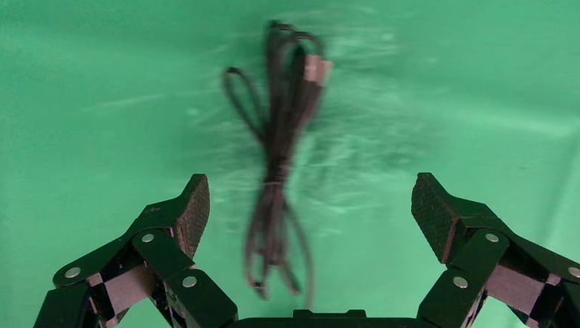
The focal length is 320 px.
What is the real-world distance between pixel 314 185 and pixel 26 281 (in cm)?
16.8

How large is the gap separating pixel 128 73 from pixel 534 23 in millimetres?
227

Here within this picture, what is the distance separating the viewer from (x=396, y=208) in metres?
0.198

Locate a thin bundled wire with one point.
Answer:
(280,156)

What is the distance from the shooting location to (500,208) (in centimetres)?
20.9

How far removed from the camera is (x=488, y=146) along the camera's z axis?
19.8 centimetres

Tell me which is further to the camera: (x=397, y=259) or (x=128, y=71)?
(x=397, y=259)

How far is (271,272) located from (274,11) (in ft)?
0.483

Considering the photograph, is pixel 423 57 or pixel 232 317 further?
pixel 423 57

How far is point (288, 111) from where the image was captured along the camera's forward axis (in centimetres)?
17.2

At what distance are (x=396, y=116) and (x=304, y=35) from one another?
69 mm

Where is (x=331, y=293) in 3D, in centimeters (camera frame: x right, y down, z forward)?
(2.7, 8.3, 20.4)

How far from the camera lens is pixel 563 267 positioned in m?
0.088

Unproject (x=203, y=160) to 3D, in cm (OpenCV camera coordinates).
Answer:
(-4.7, -0.2, 17.4)

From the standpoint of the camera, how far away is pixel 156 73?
0.528 ft

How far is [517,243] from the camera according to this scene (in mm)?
97

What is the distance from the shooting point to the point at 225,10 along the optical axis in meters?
0.159
